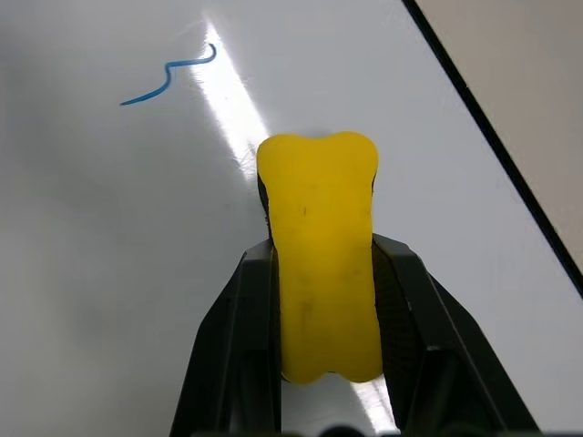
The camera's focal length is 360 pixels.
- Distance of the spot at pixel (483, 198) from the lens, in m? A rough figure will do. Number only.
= 0.13
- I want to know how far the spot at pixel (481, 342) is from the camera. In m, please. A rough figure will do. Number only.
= 0.06
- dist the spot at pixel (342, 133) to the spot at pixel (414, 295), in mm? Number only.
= 51
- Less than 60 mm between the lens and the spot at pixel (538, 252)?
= no
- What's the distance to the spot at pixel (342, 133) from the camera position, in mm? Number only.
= 101
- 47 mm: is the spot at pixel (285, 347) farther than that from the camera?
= yes
